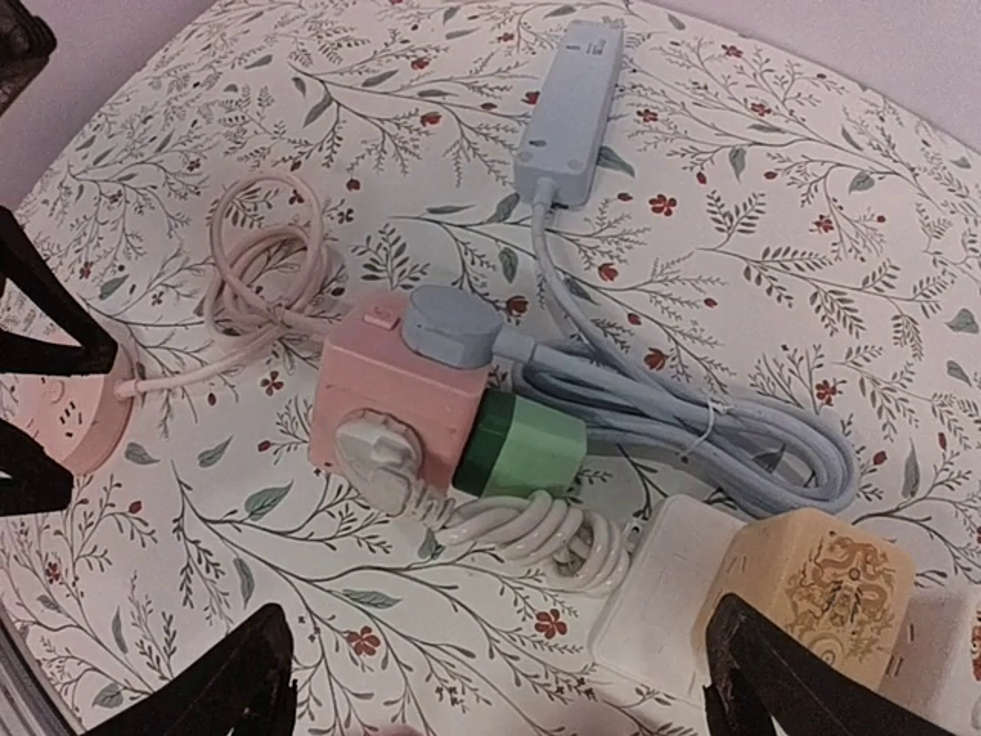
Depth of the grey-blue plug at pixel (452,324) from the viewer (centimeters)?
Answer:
About 18.4 cm
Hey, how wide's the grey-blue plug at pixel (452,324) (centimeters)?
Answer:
About 3.3 cm
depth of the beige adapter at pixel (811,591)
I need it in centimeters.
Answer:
About 12.8 cm
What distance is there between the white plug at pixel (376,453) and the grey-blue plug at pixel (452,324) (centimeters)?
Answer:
About 5.2 cm
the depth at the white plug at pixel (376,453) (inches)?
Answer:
About 6.8 in
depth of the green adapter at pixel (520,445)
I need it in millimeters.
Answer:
About 195 mm
